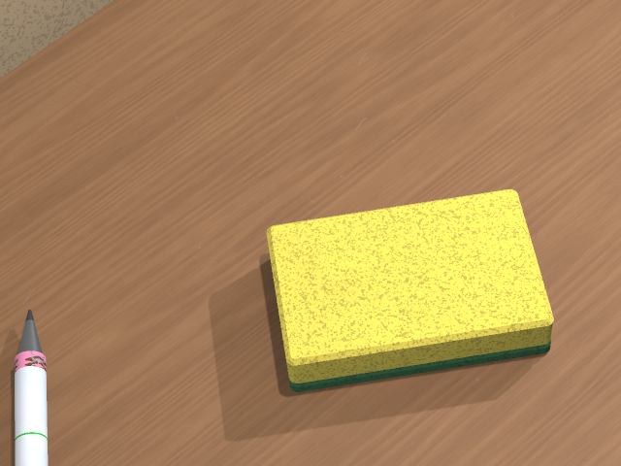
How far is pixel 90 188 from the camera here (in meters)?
0.682

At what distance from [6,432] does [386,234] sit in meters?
0.177

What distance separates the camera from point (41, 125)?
0.707m

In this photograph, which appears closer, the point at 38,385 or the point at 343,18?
the point at 38,385

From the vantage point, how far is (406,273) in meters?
0.613

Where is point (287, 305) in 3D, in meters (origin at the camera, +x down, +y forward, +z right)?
(0.030, 0.608, -0.009)

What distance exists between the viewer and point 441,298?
1.984 feet

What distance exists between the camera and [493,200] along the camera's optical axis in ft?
2.076

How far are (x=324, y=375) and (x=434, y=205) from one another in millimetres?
90

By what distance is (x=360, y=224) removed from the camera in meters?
0.630

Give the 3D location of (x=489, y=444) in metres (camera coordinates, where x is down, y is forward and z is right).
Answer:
(0.084, 0.591, 0.071)

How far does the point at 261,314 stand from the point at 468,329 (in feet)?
0.306

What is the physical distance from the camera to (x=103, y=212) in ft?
2.209

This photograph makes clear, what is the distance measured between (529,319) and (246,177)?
0.156 metres

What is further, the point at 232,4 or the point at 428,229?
the point at 232,4

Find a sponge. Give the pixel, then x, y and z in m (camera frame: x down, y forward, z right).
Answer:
(408,290), at (0.024, 0.608, 0.040)

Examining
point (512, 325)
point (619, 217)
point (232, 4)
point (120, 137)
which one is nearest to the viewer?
point (512, 325)

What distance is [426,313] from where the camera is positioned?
0.601 m
